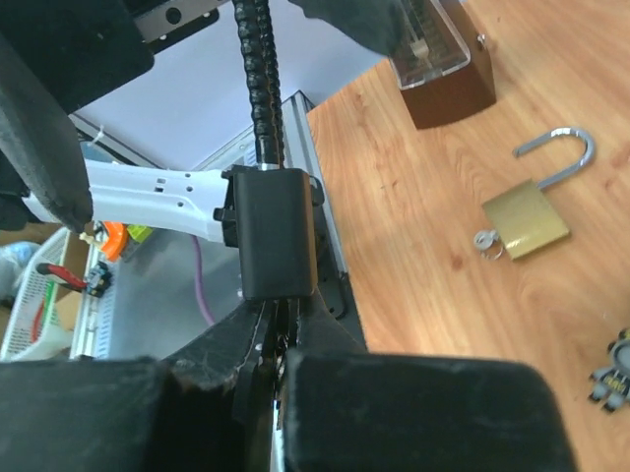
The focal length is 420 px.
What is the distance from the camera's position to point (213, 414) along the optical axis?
0.049 m

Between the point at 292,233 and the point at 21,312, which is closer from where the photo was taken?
the point at 292,233

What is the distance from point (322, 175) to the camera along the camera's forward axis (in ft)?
1.928

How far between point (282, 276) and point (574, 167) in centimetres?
37.7

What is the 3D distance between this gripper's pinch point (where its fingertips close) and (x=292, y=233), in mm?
47

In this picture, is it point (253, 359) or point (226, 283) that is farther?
point (226, 283)

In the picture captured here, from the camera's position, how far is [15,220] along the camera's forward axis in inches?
15.86

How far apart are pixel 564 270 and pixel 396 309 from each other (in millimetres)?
154

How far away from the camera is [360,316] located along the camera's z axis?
0.455 m

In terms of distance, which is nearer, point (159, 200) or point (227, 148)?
point (159, 200)

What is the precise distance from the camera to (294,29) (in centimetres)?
61.7

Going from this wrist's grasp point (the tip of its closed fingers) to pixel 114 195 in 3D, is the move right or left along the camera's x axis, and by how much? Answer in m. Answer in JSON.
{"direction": "left", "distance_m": 0.184}

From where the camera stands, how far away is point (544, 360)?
341 mm

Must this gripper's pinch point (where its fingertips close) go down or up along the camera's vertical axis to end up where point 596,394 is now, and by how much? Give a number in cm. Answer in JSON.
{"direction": "down", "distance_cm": 9.6}

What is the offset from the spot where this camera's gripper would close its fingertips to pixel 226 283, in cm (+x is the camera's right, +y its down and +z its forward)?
(-11.4, 5.1, 44.9)

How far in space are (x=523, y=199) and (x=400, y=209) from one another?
0.432 feet

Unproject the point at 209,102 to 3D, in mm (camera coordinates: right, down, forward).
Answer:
(-175, -220, 686)

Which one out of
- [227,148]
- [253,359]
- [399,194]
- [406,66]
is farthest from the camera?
[227,148]

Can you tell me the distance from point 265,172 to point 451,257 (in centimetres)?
35.1

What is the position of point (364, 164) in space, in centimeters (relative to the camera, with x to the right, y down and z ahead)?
(6.3, -9.2, 54.7)

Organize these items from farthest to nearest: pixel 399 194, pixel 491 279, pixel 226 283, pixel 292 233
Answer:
pixel 226 283, pixel 399 194, pixel 491 279, pixel 292 233

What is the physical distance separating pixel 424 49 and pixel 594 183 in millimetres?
203

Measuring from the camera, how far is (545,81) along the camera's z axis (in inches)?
17.56

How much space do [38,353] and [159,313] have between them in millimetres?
540

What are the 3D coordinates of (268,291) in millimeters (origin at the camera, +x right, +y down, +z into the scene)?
(-12, 14, 106)

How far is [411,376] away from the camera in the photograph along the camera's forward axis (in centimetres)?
3.3

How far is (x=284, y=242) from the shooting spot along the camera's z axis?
106 millimetres
